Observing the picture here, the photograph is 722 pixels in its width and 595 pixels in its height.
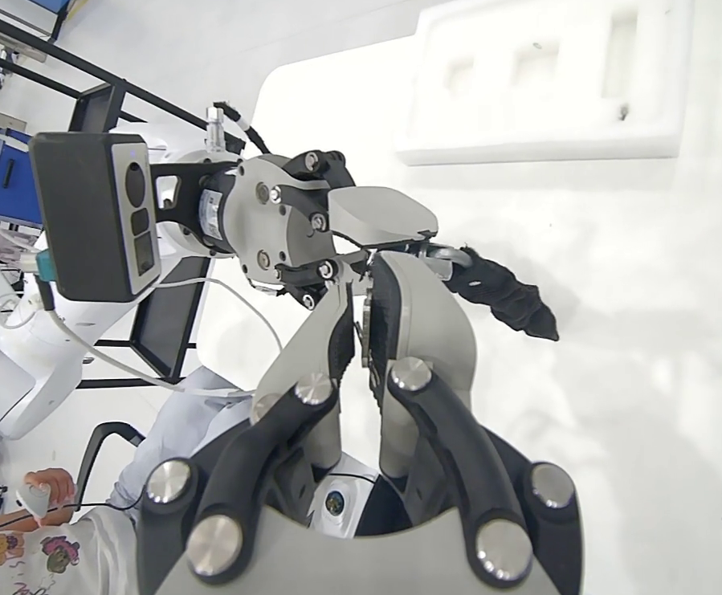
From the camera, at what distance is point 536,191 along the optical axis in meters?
0.420

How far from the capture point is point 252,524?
2.48 inches

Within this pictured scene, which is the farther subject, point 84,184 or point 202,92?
point 202,92

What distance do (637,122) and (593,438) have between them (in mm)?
306

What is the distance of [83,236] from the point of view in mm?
154

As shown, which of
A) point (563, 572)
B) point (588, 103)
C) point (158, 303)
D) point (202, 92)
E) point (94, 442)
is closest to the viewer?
point (563, 572)

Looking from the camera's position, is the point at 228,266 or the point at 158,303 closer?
the point at 228,266

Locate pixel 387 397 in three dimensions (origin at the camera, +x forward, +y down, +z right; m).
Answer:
(0.092, 0.024, 0.006)

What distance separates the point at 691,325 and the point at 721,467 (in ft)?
0.402

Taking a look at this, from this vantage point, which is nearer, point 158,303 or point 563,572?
point 563,572

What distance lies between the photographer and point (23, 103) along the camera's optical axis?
4070 mm

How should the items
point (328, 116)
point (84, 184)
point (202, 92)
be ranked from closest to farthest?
point (84, 184)
point (328, 116)
point (202, 92)

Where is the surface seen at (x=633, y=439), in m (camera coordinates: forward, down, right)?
(0.338, 0.133, 0.251)

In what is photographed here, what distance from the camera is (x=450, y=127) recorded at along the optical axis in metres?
0.457

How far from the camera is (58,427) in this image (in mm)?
2828

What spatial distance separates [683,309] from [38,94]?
18.306 ft

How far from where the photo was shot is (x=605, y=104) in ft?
1.162

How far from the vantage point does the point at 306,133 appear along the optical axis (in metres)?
0.662

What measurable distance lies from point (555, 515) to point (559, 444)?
0.368 m

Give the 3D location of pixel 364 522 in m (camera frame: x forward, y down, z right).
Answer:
(0.793, 0.463, 0.002)

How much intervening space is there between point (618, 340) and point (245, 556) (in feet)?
1.310

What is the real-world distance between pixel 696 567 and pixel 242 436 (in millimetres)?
429

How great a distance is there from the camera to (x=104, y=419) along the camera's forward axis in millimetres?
2392
